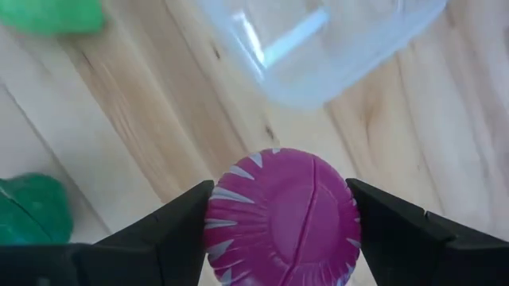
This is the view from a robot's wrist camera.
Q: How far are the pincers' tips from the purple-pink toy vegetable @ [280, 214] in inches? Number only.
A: 1.3
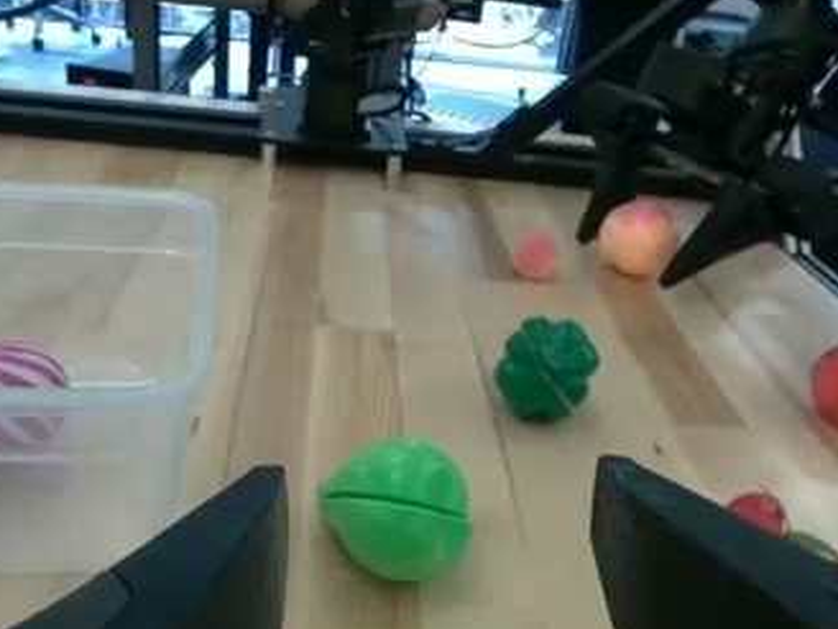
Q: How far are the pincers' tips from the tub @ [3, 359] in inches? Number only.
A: 9.4
